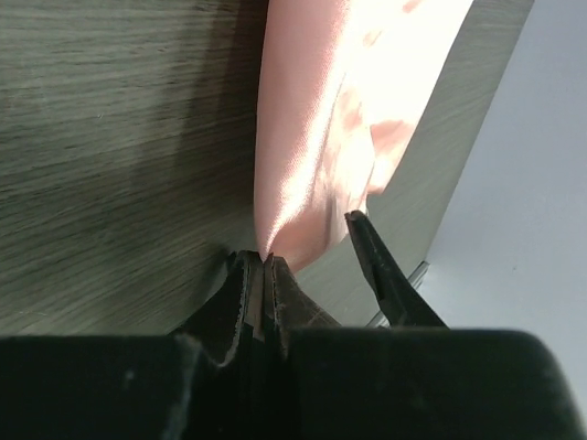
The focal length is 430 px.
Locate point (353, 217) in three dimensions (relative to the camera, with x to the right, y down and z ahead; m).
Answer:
(0.028, -0.001, 0.204)

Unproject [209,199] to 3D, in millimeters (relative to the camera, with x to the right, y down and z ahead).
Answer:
(-35, -9, 177)

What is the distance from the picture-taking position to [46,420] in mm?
29

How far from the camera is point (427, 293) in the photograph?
2.750 ft

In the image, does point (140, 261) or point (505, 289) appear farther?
point (505, 289)

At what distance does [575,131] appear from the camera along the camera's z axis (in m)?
0.625

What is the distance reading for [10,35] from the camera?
9.0cm

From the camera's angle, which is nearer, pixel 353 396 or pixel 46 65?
pixel 353 396

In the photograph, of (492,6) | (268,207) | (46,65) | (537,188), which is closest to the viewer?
(46,65)

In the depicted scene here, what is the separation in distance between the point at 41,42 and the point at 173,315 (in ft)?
0.422

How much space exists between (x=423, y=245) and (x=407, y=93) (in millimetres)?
441

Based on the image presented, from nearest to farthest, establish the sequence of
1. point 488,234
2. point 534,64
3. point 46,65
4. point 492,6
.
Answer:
1. point 46,65
2. point 492,6
3. point 534,64
4. point 488,234

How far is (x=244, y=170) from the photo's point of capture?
0.618 ft

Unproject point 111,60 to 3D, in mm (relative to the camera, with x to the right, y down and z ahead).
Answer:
(-49, -43, 112)

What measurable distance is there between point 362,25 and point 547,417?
14.6 cm

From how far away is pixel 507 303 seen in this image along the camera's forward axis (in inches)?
29.91

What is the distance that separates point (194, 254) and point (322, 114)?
0.082 m

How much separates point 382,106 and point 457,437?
0.832ft

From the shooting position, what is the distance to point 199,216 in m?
0.176

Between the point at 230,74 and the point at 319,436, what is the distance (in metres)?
0.142

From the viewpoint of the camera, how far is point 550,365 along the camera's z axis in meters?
0.034

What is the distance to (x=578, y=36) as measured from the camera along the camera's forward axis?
0.589 meters

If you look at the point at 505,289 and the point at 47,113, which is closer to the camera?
the point at 47,113
